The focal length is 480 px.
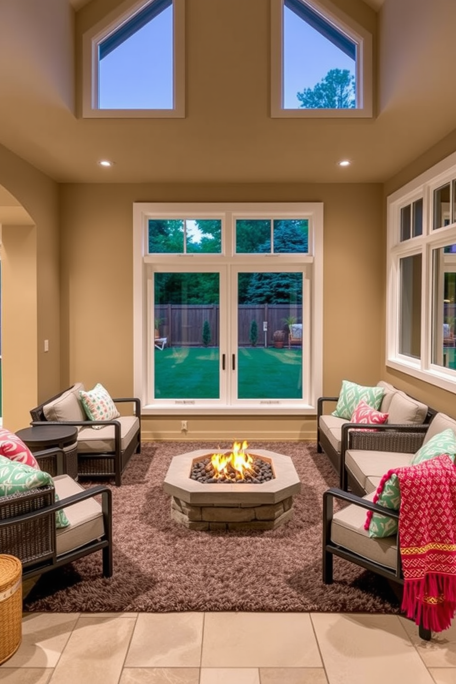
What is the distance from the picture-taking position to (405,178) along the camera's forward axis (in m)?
4.86

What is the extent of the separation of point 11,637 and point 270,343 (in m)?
4.15

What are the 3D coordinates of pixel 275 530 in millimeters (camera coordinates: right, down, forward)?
(335, 1326, 3352)

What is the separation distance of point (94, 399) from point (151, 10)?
3428 millimetres

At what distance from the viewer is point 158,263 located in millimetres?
5652

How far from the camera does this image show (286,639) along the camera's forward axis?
7.42 feet

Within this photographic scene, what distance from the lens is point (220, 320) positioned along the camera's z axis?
5719 millimetres

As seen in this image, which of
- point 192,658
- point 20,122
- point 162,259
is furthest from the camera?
point 162,259

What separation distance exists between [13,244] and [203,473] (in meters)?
3.06

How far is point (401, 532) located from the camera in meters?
2.24

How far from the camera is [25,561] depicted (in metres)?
2.35

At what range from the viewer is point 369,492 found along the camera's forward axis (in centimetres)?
326

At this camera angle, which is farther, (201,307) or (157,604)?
(201,307)

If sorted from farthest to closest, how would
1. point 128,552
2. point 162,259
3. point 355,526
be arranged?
point 162,259
point 128,552
point 355,526

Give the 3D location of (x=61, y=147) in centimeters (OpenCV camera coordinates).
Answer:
(-148, -173, 424)

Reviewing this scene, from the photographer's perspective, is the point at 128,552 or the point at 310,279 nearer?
the point at 128,552

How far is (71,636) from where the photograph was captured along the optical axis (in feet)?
7.48

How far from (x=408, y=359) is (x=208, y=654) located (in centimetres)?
367

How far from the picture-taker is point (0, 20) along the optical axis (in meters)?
2.60

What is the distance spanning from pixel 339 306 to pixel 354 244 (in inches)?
29.4

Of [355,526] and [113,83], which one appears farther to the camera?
[113,83]

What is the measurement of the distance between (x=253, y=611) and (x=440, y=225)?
135 inches

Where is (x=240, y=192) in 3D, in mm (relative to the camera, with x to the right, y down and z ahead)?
(141, -1736, 5520)
